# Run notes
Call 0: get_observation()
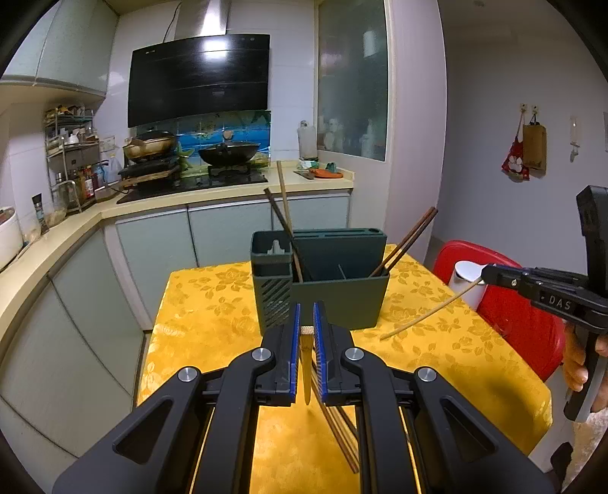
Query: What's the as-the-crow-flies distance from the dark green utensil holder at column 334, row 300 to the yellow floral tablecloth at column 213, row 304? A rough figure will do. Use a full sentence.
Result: Measured point to point, the dark green utensil holder at column 334, row 300 and the yellow floral tablecloth at column 213, row 304 are 253 millimetres apart.
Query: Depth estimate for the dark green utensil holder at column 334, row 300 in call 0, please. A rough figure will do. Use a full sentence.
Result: From the lens, the dark green utensil holder at column 334, row 300 in call 0 is about 354 millimetres away.
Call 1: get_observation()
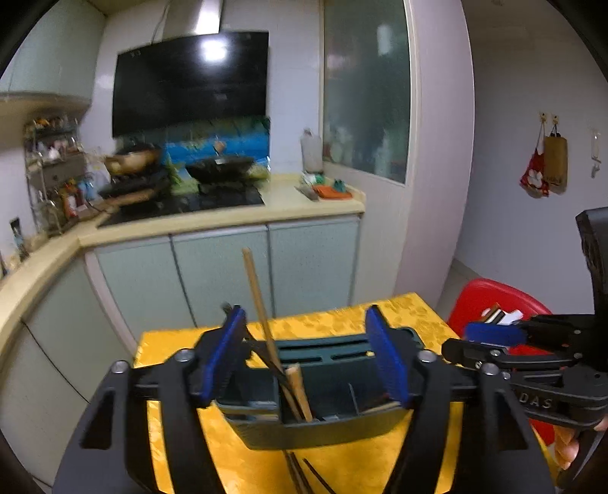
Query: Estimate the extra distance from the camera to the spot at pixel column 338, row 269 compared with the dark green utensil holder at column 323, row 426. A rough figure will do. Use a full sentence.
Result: Taking the dark green utensil holder at column 323, row 426 as the reference, the spot at pixel column 338, row 269 is farther away by 850 millimetres.
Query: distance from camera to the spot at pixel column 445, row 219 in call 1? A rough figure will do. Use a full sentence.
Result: Along the camera's viewing axis, the spot at pixel column 445, row 219 in call 1 is 737 millimetres out.
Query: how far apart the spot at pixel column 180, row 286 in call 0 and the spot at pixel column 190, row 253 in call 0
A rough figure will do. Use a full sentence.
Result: The spot at pixel column 180, row 286 in call 0 and the spot at pixel column 190, row 253 in call 0 sit about 530 millimetres from each other.
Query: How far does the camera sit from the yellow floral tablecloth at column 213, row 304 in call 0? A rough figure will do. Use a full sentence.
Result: Relative to the camera, the yellow floral tablecloth at column 213, row 304 in call 0 sits at a depth of 447 millimetres.
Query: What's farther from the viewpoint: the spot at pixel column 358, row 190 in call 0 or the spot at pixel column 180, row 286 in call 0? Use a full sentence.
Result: When the spot at pixel column 358, row 190 in call 0 and the spot at pixel column 180, row 286 in call 0 are compared by camera distance, the farther is the spot at pixel column 358, row 190 in call 0.
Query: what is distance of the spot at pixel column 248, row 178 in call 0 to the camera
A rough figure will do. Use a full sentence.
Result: The spot at pixel column 248, row 178 in call 0 sits 1089 millimetres from the camera.
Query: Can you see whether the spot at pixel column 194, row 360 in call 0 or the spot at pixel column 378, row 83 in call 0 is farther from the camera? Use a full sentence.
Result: Of the spot at pixel column 194, row 360 in call 0 and the spot at pixel column 378, row 83 in call 0, the more remote from the camera is the spot at pixel column 378, row 83 in call 0.
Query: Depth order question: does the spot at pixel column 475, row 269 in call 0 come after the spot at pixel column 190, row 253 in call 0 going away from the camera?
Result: nope
